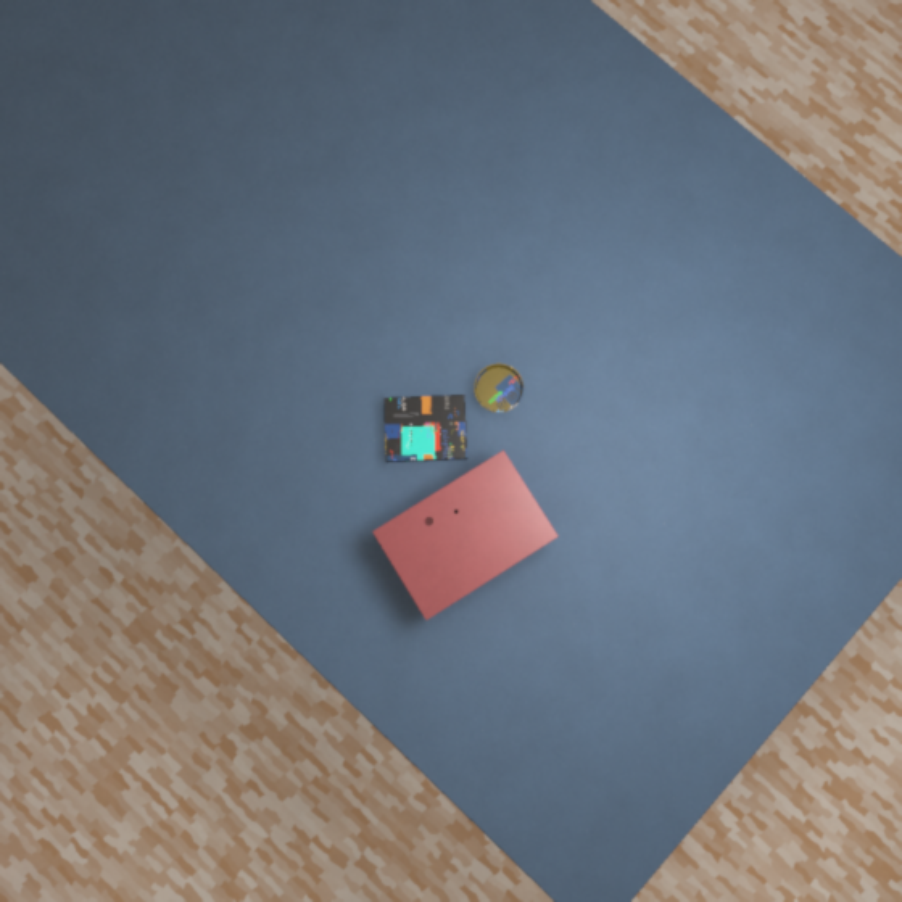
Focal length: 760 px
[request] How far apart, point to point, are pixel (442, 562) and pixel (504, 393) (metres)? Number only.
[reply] 0.255
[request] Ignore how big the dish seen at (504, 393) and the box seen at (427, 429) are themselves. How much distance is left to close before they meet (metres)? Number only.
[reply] 0.014
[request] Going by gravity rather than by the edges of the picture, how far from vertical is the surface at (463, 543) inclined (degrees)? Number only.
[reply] 90
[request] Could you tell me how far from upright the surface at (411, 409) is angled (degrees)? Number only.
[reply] 90
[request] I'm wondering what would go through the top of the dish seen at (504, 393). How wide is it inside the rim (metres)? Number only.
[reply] 0.065
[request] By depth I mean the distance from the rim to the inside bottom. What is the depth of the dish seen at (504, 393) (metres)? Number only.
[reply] 0.009
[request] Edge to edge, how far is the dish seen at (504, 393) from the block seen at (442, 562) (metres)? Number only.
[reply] 0.059
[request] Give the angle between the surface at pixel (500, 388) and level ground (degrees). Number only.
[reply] 0
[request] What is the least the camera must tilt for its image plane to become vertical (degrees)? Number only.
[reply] 83
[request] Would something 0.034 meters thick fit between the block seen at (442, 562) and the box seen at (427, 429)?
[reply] no
